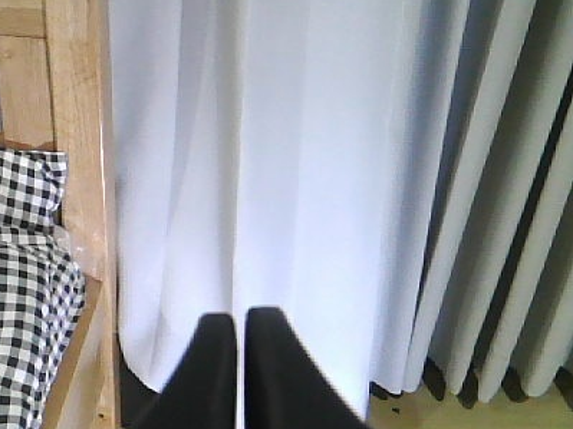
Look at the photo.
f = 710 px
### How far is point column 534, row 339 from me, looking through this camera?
137 centimetres

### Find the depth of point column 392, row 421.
137 centimetres

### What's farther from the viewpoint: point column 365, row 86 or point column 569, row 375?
point column 569, row 375

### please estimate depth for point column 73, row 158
88 centimetres

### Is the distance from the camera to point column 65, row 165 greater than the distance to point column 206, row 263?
no

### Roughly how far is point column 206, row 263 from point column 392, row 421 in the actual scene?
55 centimetres

